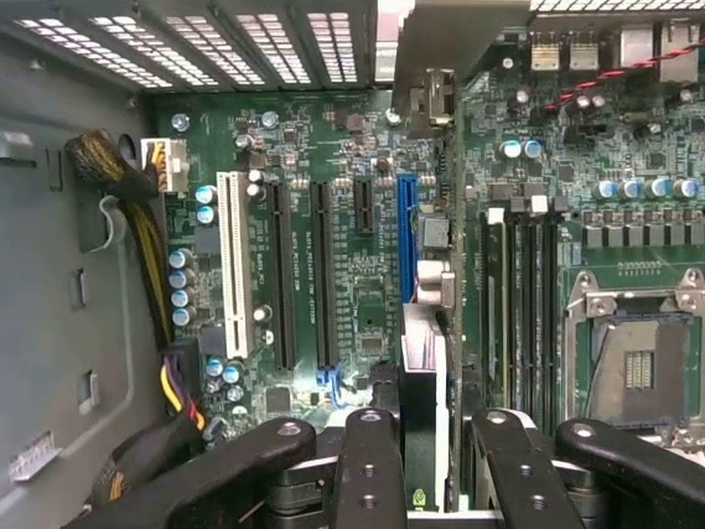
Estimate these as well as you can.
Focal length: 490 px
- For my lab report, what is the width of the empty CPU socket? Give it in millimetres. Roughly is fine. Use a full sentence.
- A gripper closing on the empty CPU socket needs an opening of about 57 millimetres.
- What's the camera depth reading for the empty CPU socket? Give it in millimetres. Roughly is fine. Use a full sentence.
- From the viewpoint of this photo, the empty CPU socket is 245 millimetres away.
